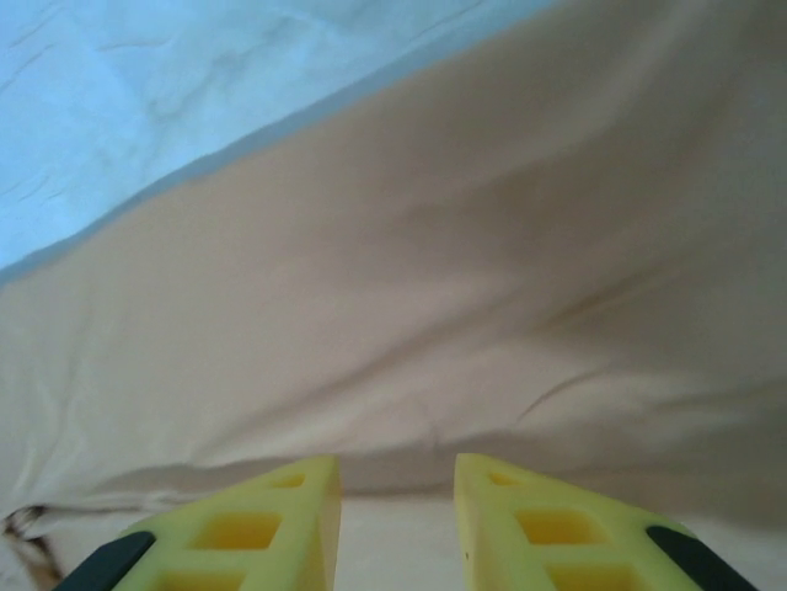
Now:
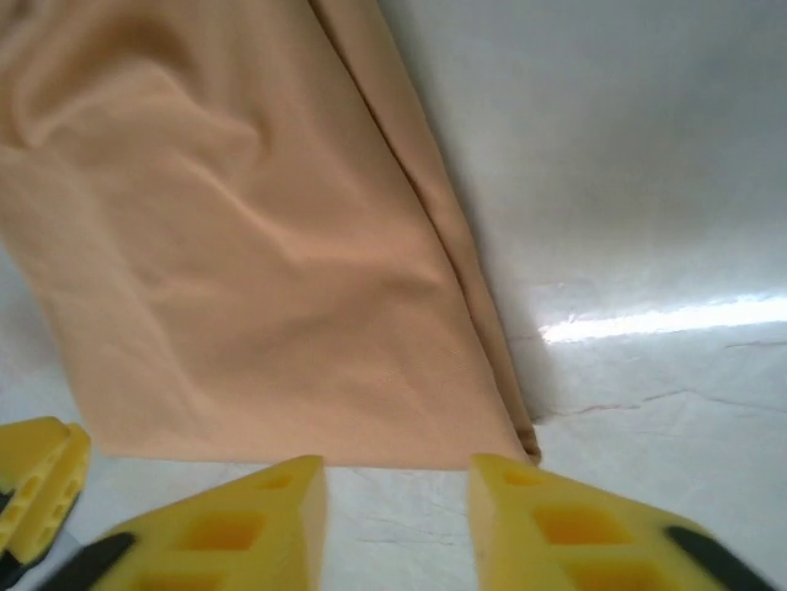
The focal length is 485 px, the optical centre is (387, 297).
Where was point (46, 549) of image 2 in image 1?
out of view
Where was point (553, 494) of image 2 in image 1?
on the gripper
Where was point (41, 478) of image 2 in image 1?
out of view
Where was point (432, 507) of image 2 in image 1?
hidden
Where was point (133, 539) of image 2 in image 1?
on the gripper
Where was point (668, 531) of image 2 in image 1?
on the gripper
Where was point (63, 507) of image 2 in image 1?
out of view
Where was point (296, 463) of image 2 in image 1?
on the gripper
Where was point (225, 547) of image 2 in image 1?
on the gripper
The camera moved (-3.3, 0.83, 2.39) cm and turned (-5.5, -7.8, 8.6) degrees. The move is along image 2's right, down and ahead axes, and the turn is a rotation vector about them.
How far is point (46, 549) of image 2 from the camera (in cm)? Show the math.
Same point in image 1: out of view, so can't triangulate
Estimated depth ~ 23.9 cm
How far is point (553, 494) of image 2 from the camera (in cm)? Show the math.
Same point in image 1: it moves with the camera, so can't triangulate
Estimated depth ~ 7.2 cm
